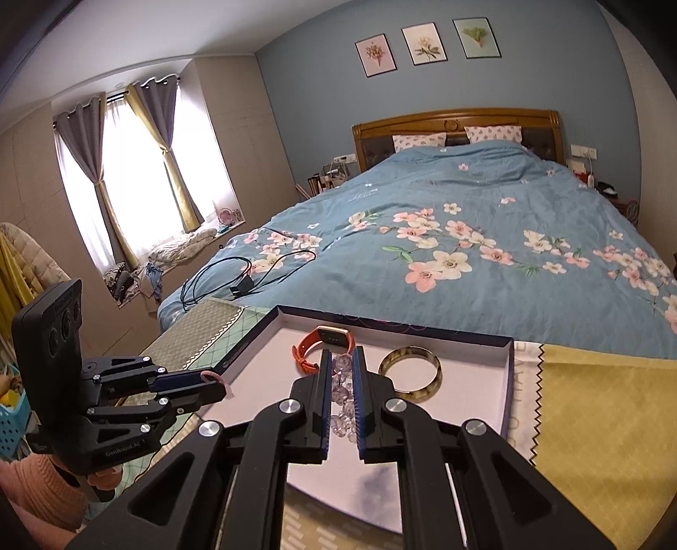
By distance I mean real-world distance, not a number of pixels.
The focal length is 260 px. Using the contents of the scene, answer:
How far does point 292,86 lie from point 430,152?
1702mm

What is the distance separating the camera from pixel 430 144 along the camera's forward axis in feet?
5.322

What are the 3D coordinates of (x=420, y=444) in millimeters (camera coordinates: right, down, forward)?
(22, 41, 60)

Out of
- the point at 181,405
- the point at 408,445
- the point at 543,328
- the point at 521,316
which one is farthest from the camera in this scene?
the point at 521,316

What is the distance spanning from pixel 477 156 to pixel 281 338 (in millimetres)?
1678

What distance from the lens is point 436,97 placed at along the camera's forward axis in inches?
60.67

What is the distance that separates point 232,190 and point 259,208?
1.205ft

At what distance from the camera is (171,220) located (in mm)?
2093

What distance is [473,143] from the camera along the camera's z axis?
4.723 feet

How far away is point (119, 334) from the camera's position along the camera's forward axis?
1.458m

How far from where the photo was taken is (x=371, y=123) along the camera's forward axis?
75.53 inches

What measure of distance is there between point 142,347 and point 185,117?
87.08 inches

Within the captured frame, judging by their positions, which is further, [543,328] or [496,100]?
[496,100]

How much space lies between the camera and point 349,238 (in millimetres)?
684

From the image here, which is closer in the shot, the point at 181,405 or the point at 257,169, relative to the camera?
the point at 181,405

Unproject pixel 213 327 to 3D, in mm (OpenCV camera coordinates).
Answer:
(-219, 59, 410)

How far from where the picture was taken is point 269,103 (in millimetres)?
2269

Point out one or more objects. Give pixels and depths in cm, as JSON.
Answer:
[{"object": "bed", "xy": [466, 212], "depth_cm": 73.5}]
